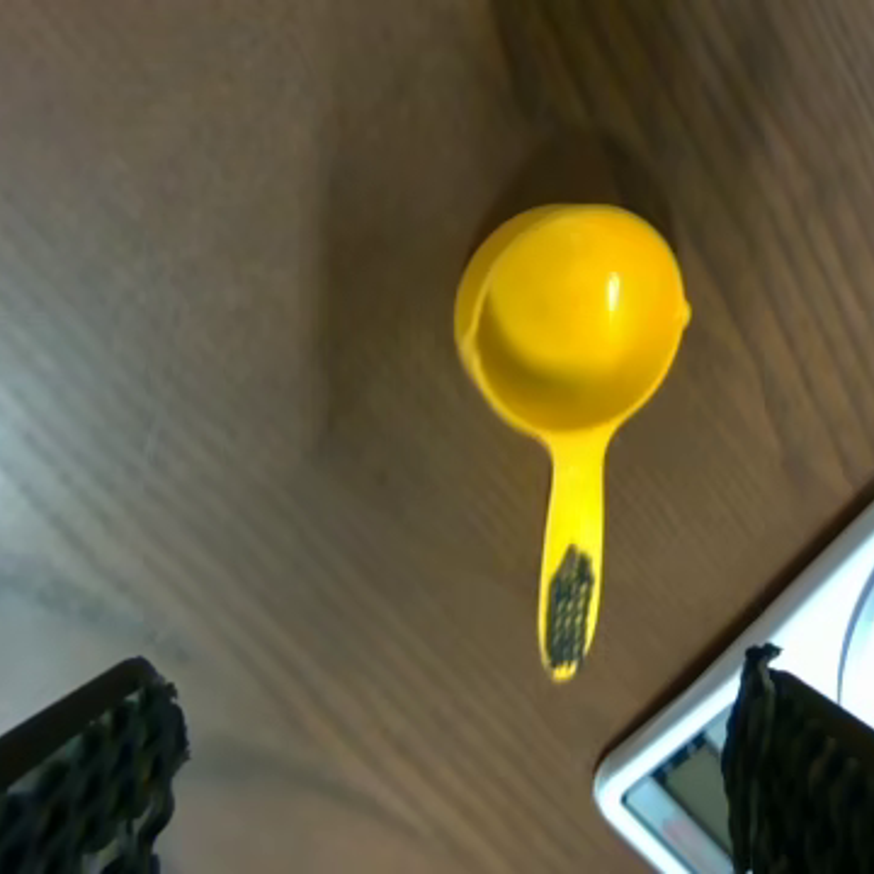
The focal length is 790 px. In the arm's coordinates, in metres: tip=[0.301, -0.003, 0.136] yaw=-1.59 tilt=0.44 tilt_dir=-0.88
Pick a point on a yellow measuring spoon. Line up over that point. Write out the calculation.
Yellow measuring spoon: at (569, 307)
Spot straight below the gripper: (288, 469)
Offset right in the picture ≈ 0.081 m
Offset up in the picture ≈ 0.048 m
Picture right, in the arm's axes = (cos(yaw), sin(yaw)) = (cos(-1.59), sin(-1.59)) = (-0.019, -1.000)
Picture up, in the arm's axes = (-sin(yaw), cos(yaw)) = (1.000, -0.019)
Move = offset right × picture right + offset up × picture up = 0.081 × (-0.019, -1.000) + 0.048 × (1.000, -0.019) = (0.046, -0.082) m
Goal = tip + move = (0.301, -0.003) + (0.046, -0.082) = (0.347, -0.085) m
Distance to move = √(0.046² + (-0.082)²) = 0.094 m
Lined up before moving (within 0.02 m)? 0.094 ≥ 0.02, so no
